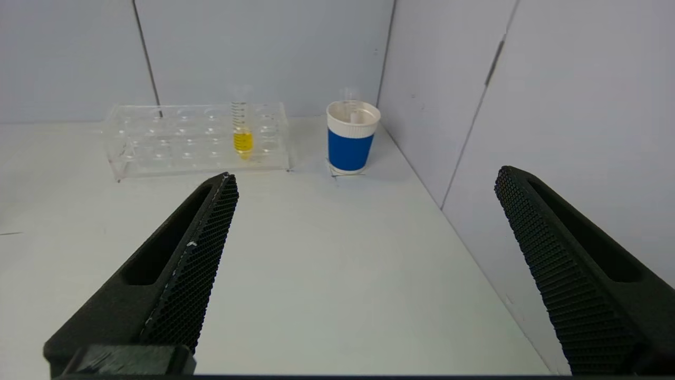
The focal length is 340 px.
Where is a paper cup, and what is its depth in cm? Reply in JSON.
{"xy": [350, 135], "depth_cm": 46.5}
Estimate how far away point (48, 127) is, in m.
0.537
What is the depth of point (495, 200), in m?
0.370
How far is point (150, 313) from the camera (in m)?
0.070
